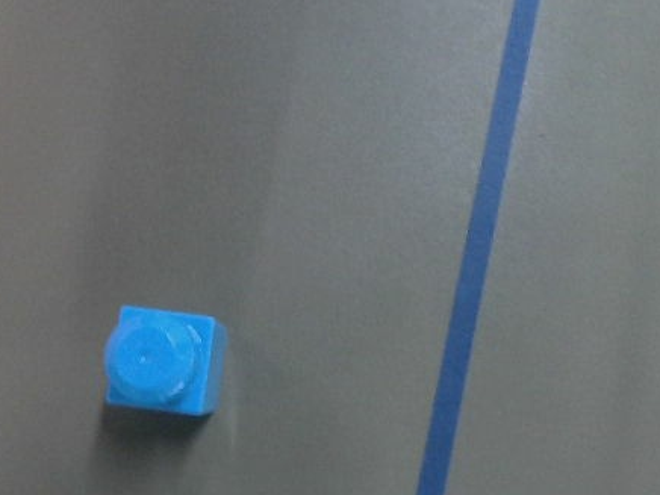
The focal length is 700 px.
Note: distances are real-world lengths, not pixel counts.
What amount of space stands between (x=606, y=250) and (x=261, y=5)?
0.168m

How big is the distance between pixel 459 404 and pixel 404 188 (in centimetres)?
8.5

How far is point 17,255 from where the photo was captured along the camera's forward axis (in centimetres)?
26.5

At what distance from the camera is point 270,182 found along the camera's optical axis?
0.899 ft

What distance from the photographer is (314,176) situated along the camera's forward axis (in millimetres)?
275

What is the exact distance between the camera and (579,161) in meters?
0.280

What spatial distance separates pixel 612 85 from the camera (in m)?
0.286

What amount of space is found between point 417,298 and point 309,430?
0.064 meters

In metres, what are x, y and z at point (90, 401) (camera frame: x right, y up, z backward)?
(-0.089, -0.057, -0.255)

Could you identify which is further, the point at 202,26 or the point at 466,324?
the point at 202,26

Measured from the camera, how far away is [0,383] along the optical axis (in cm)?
25.5

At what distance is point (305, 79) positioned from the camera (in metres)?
0.283

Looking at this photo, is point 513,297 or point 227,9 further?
point 227,9

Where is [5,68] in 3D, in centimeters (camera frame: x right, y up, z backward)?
(-13.0, 7.2, -28.0)

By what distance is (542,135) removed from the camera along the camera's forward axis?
28.1 centimetres

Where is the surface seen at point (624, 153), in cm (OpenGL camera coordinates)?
(11.6, 3.7, -28.1)

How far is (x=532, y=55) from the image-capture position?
288mm

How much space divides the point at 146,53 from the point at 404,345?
0.509 feet

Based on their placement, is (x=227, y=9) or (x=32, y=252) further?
(x=227, y=9)

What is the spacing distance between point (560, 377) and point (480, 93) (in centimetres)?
11.5

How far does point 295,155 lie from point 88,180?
0.268ft
